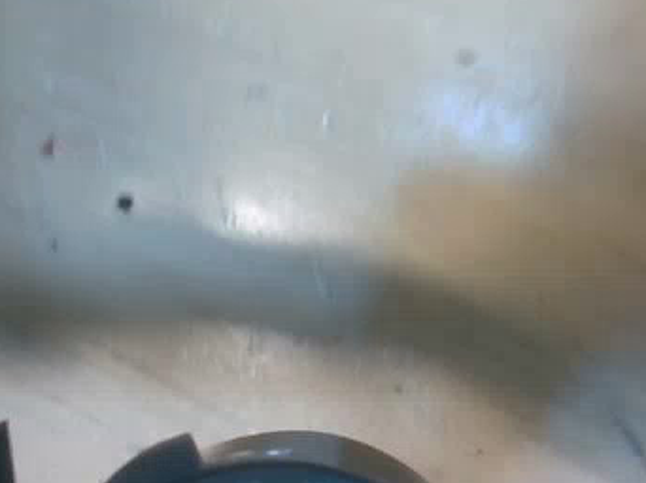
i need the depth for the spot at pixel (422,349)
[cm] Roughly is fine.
25cm
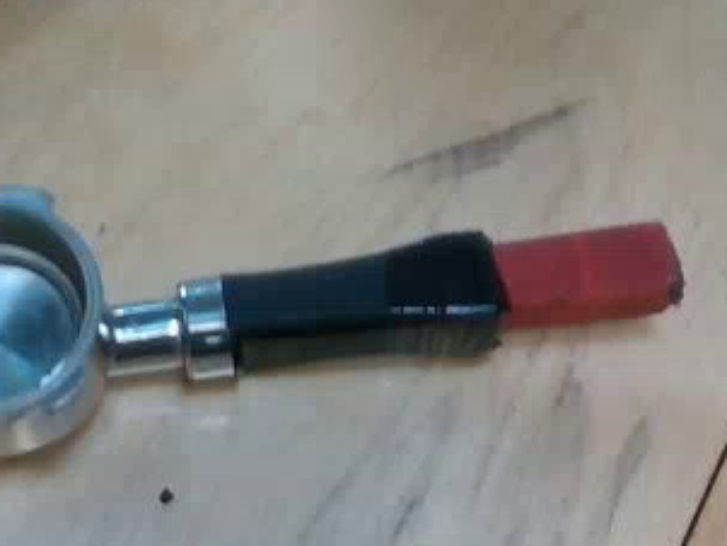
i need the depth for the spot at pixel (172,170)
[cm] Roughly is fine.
42cm
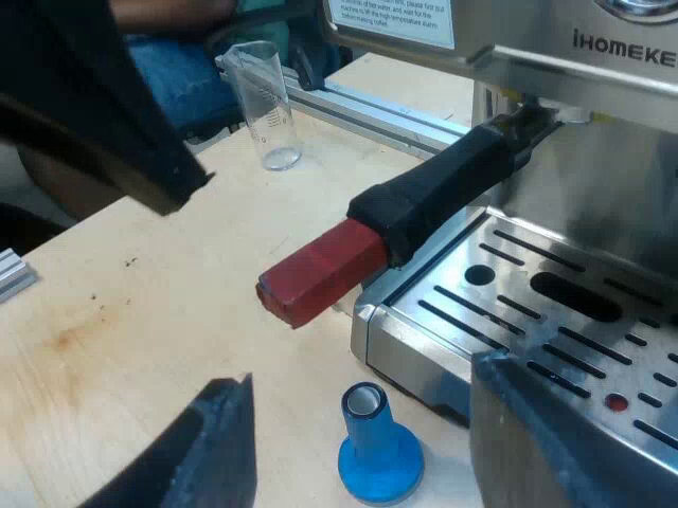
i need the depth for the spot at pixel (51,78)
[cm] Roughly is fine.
18cm
